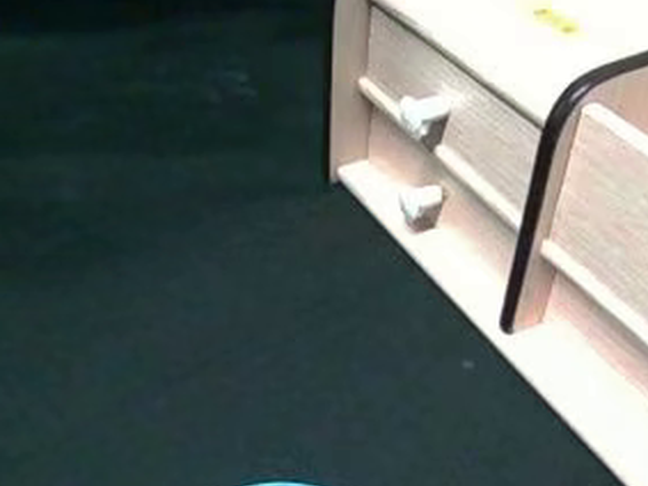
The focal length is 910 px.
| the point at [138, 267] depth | 332 mm. |
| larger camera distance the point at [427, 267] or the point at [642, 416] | The point at [427, 267]. |
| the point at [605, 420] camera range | 275 mm. |
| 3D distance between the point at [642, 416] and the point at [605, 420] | 11 mm. |
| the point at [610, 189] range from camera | 249 mm. |
